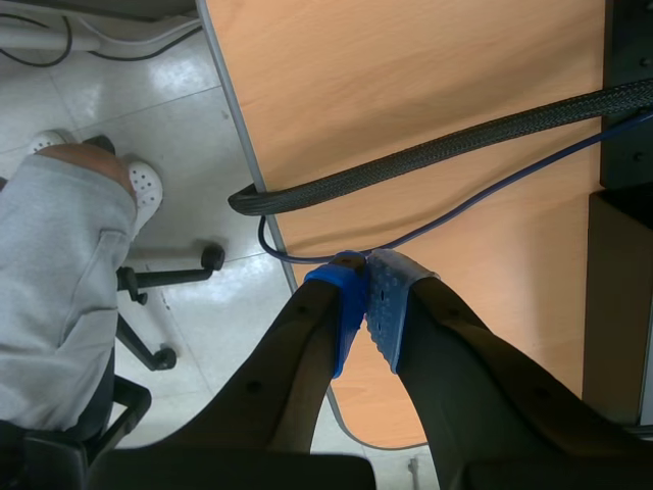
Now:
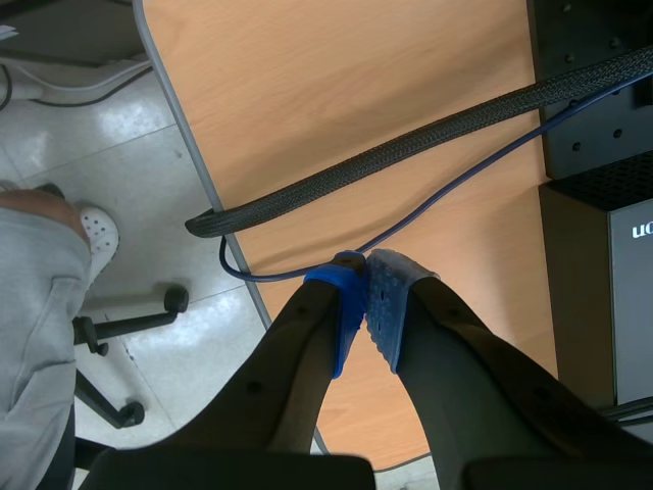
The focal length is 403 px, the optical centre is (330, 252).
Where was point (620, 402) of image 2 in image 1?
[644, 422]
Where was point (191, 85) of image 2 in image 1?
[244, 65]
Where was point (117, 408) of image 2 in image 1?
[152, 352]
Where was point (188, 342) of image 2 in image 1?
[220, 299]
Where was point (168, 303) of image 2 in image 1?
[205, 260]
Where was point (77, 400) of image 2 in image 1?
[117, 341]
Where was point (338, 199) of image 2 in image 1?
[379, 190]
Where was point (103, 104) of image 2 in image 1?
[156, 60]
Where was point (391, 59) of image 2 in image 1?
[449, 52]
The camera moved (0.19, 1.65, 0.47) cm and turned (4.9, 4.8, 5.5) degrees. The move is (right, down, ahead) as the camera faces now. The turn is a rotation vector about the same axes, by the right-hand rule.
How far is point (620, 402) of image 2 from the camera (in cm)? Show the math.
In image 1: (644, 422)
Lens distortion: small
Without the rotation = (644, 422) rotated by (-4.9, -4.8, -5.5) degrees = (619, 423)
Parallax in y = 423 - 402 = 21 px
Pixels from centre = 423 - 252 = 171 px
Depth = (focal length * move down - pixels from centre * move ahead) / parallax = (403 * 1.65 - 171 * 0.47) / 21 = (664.95 - 80.37) / 21 = 584.58 / 21 = 27.8 cm
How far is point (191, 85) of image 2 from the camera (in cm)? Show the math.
In image 1: (244, 65)
Lens distortion: small
Without the rotation = (244, 65) rotated by (-4.9, -4.8, -5.5) degrees = (196, 112)
Parallax in y = 112 - 85 = 27 px
Pixels from centre = 112 - 252 = -140 px
Depth = (focal length * move down - pixels from centre * move ahead) / parallax = (403 * 1.65 - (-140) * 0.47) / 27 = (664.95 - (-65.8)) / 27 = 730.75 / 27 = 27.1 cm
